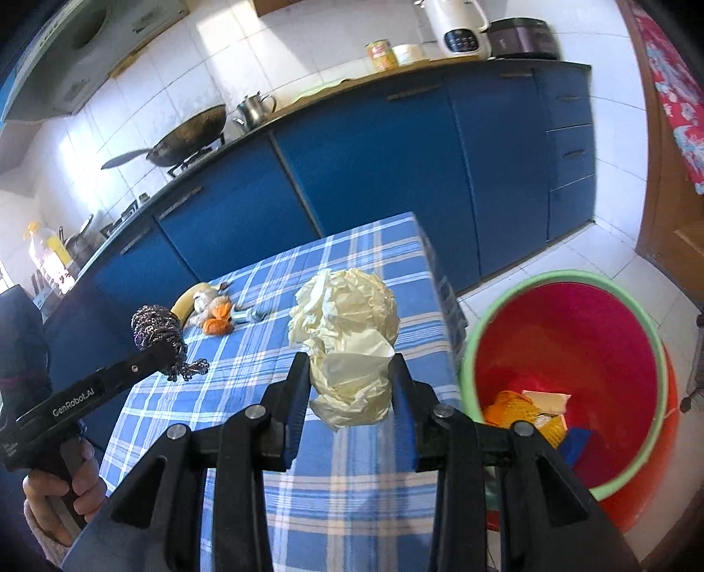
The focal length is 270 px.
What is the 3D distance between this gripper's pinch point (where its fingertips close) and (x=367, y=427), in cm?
10.4

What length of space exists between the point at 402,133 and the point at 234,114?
0.721 m

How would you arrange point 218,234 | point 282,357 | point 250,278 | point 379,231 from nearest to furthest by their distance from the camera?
point 282,357
point 379,231
point 250,278
point 218,234

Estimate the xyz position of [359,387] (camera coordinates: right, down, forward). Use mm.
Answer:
(4, 37, 99)

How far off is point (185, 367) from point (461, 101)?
0.809 meters

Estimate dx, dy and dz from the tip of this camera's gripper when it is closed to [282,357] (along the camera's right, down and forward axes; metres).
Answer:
(-0.079, 0.039, 0.170)

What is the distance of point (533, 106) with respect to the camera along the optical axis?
56.7 centimetres

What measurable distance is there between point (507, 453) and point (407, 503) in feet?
0.426

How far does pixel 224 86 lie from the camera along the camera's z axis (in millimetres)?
770

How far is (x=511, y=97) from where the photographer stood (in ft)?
1.801

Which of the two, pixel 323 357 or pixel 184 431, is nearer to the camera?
pixel 184 431

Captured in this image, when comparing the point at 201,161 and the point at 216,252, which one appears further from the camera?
the point at 216,252

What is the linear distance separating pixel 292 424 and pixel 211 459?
0.095 ft

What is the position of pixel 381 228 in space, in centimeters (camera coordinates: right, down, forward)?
(5.2, -10.4, 43.6)

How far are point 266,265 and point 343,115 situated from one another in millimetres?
397

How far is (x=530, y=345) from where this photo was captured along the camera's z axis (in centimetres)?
31.2

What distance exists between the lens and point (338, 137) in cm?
57.2

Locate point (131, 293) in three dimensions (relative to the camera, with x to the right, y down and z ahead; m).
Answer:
(-0.708, 0.007, 0.665)

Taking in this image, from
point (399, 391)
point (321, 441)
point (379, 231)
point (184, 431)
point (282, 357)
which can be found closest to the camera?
point (184, 431)

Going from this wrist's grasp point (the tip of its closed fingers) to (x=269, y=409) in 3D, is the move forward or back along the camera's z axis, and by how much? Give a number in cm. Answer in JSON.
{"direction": "back", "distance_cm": 5.2}

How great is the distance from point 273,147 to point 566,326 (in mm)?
673

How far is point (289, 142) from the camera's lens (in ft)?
1.825

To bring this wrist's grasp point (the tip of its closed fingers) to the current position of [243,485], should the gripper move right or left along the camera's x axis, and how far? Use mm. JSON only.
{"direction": "left", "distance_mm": 26}

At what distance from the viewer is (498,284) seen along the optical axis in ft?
3.072

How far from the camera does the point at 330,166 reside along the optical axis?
2.006 feet

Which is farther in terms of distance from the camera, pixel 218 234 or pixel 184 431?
pixel 218 234

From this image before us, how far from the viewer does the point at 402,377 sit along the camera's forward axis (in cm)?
9.6
